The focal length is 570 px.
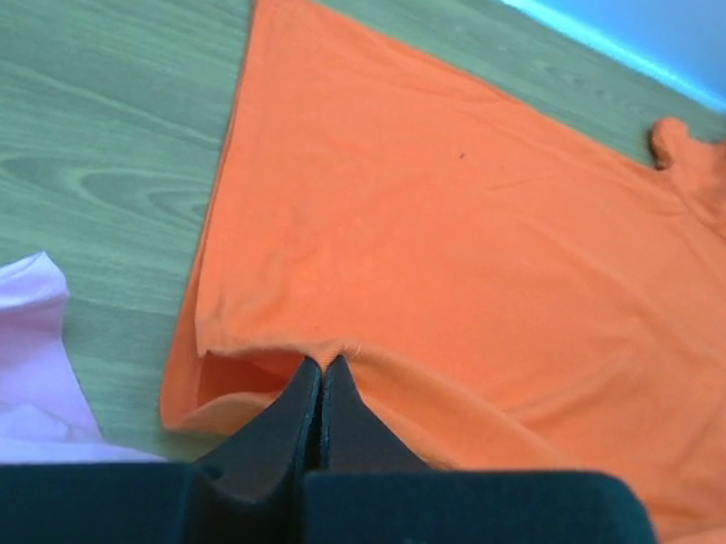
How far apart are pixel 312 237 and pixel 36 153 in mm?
150

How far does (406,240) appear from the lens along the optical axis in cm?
36.9

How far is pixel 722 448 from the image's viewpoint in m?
0.427

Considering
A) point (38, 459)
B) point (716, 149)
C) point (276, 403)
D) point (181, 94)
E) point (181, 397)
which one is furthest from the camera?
point (716, 149)

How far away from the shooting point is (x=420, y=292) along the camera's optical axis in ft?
1.168

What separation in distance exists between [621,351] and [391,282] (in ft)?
0.640

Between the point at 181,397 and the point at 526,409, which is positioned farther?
the point at 526,409

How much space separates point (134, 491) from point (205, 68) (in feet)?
1.179

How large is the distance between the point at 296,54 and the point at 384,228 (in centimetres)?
13.8

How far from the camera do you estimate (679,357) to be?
1.475 ft

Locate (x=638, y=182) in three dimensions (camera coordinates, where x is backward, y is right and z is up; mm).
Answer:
(-524, 252, 81)

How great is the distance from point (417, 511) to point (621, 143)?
1.914ft

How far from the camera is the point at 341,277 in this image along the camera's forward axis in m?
0.333

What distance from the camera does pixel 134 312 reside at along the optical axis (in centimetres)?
27.0

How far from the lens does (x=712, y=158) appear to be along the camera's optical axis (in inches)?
23.11

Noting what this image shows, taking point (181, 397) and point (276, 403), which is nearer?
point (276, 403)

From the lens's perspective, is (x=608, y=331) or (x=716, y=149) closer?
(x=608, y=331)

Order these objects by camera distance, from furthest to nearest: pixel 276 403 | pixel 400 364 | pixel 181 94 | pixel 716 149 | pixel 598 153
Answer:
pixel 716 149 > pixel 598 153 > pixel 181 94 > pixel 400 364 > pixel 276 403

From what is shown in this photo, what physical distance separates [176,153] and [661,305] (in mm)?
392

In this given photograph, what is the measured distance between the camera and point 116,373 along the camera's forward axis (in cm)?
25.5

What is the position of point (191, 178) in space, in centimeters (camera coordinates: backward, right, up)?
(-31.5, -9.6, 5.2)

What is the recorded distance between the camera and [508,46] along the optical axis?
52.2 centimetres

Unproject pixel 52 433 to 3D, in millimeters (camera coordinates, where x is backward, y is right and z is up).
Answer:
(-190, -108, -56)
